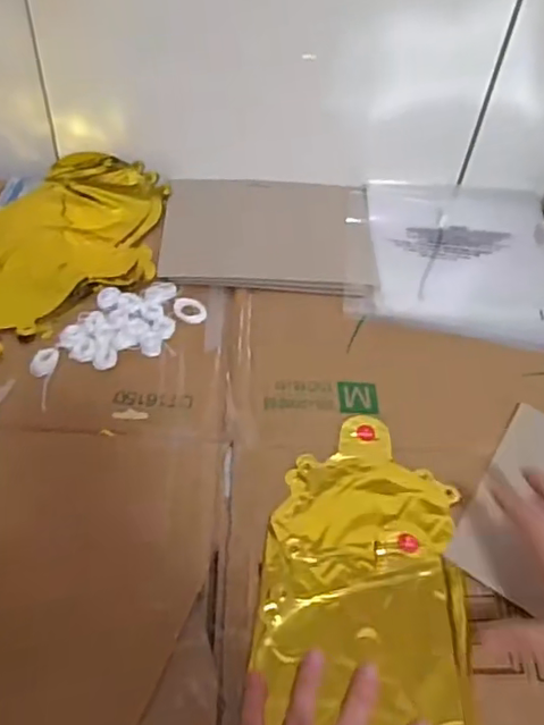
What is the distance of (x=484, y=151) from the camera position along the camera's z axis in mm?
719

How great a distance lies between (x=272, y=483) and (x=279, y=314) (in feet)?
0.573

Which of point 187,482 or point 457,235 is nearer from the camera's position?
point 187,482

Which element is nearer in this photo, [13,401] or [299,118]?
[13,401]

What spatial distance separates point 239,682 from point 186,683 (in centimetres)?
3.3

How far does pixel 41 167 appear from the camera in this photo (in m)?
0.729

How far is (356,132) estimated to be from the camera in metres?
0.751

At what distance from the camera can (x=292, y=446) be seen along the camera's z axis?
0.526 metres

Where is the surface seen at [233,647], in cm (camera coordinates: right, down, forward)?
(-2.4, 18.1, 44.0)

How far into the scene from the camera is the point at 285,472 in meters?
0.512

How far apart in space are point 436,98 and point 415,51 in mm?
57

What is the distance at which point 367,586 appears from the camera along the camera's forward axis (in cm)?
46.5

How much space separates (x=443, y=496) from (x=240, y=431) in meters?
0.165

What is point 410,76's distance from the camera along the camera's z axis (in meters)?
0.697

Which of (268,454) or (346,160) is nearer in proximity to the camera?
(268,454)

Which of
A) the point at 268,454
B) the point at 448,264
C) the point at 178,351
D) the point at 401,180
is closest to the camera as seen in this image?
the point at 268,454

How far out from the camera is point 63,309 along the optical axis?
60.6cm

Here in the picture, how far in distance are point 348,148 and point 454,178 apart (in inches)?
5.21

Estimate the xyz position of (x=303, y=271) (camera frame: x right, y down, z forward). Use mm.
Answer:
(40, -115, 807)

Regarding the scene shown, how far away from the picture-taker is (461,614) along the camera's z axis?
455mm

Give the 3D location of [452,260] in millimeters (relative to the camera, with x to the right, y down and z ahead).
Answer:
(192, -109, 677)

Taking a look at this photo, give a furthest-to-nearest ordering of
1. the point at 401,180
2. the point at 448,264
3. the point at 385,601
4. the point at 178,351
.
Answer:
the point at 401,180
the point at 448,264
the point at 178,351
the point at 385,601

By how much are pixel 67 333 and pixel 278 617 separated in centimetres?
29.2
